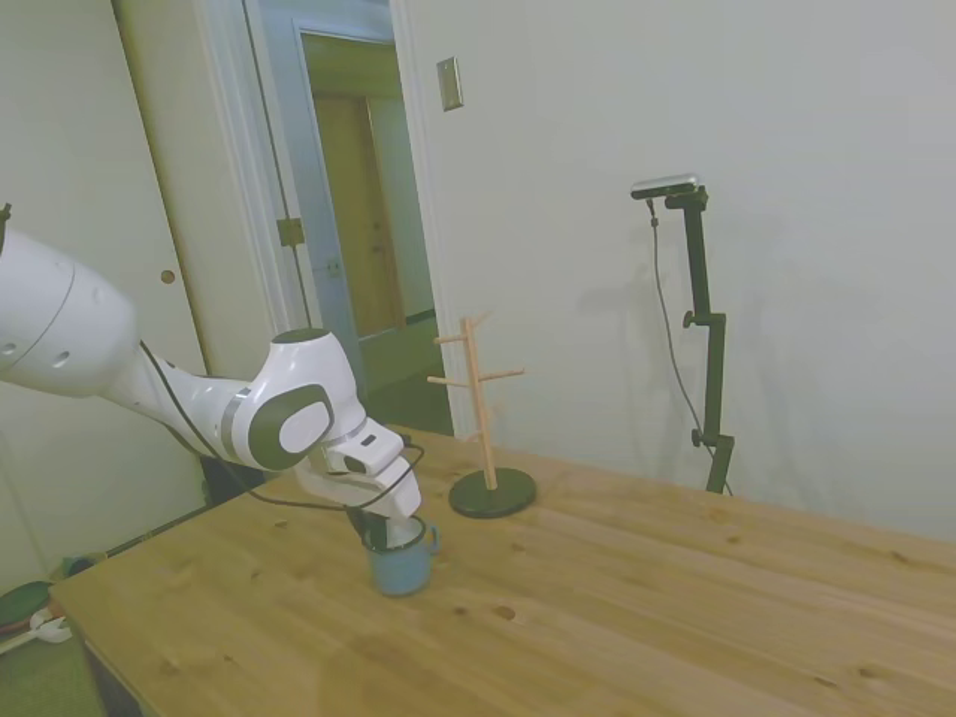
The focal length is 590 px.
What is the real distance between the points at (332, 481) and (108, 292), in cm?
39.7
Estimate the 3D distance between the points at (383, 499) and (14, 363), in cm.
41.8
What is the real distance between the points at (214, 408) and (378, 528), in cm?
29.1
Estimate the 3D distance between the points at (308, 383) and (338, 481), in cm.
17.9
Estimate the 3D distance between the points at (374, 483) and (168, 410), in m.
0.25
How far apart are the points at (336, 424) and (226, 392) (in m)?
0.13
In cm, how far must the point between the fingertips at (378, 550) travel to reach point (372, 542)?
2.9
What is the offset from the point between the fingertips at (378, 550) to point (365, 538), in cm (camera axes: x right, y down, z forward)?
-1.6, -2.2, -1.7
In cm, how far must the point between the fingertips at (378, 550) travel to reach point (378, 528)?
5.0
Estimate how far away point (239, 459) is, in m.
0.64
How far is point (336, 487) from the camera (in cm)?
79.2
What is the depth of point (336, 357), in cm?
70.0
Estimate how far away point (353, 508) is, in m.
0.81
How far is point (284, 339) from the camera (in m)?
0.68
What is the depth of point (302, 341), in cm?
67.3
